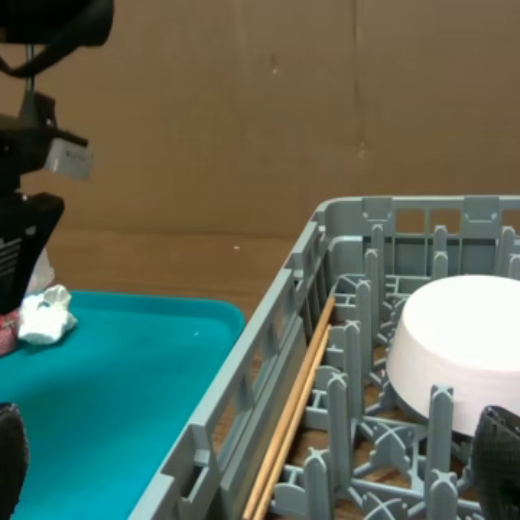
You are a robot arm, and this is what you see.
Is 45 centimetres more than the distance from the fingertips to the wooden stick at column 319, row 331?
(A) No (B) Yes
B
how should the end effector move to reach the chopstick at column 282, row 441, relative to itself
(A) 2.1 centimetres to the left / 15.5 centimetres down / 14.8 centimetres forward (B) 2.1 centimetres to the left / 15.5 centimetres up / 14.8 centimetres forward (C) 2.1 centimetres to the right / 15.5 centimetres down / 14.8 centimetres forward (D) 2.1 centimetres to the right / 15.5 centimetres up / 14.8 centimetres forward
C
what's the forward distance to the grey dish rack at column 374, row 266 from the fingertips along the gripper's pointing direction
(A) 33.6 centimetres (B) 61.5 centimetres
A
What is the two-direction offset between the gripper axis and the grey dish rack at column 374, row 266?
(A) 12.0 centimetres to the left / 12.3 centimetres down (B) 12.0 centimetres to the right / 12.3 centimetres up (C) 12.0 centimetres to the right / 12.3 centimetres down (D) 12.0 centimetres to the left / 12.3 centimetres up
C
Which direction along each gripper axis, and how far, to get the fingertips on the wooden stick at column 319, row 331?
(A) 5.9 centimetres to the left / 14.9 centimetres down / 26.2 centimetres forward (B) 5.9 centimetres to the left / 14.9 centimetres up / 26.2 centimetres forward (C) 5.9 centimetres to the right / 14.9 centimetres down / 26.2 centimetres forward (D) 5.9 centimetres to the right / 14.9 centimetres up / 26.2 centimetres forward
C
